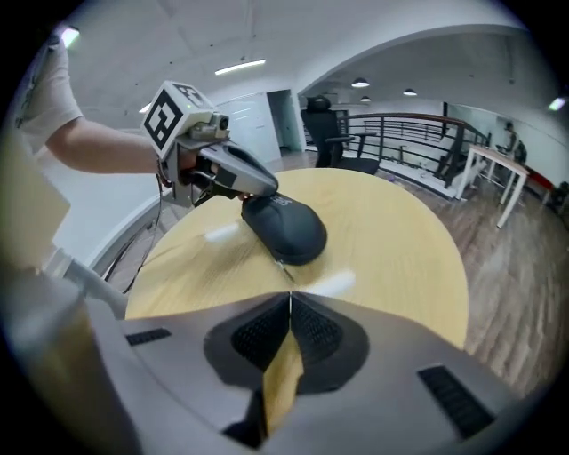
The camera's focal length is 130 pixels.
farther one between the case @ (289, 229) and the point at (250, 269) = the point at (250, 269)
camera-to-point at (286, 151) distance = 492cm
the point at (201, 308) distance from lens = 12cm
